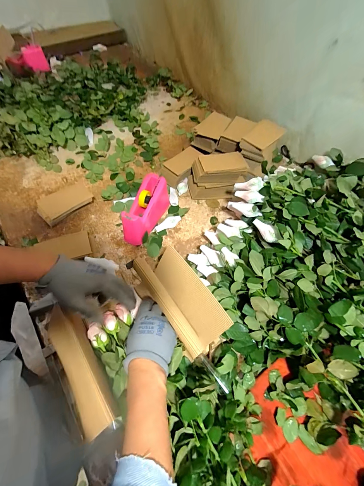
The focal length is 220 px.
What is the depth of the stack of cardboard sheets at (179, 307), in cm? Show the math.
Edges: (139, 257), (201, 355)
Actual size ≈ 23.0 cm
Size in pixels = √((201 - 139)² + (355 - 257)²) = 116 px
Distance from the camera = focal length × actual size / size in pixels = 220 × 23.0 / 116 = 43.6 cm
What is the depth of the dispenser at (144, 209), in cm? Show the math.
Edges: (165, 178), (125, 241)
Actual size ≈ 22.3 cm
Size in pixels = √((165 - 125)² + (241 - 178)²) = 75 px
Distance from the camera = focal length × actual size / size in pixels = 220 × 22.3 / 75 = 65.4 cm
